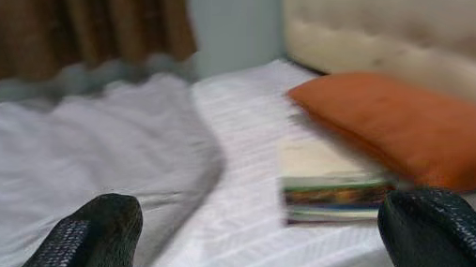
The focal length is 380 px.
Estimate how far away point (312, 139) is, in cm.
85.5
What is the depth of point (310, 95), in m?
0.868
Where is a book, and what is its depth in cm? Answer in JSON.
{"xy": [330, 184], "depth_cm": 69.0}
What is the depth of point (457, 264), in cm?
6.9
